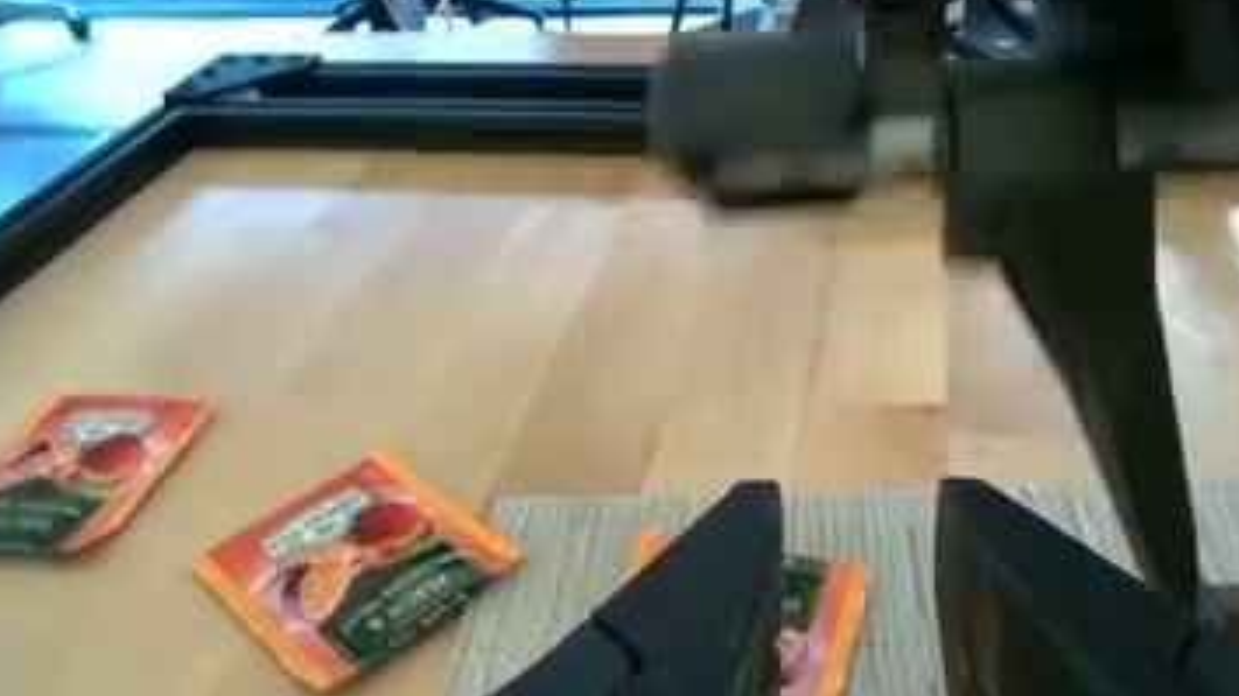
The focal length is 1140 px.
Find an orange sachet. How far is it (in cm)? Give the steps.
Position in the image: (369, 557)
Edges: (257, 632), (448, 502)
Span in the image = √((448 − 257)² + (632 − 502)²) = 231 px
Physical span ≈ 6.4 cm
Depth = focal length × physical span / span in the image = 1140 × 6.4 / 231 = 31.6 cm
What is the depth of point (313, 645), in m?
0.303
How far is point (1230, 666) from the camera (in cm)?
6.8
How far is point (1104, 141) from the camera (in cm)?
17.6
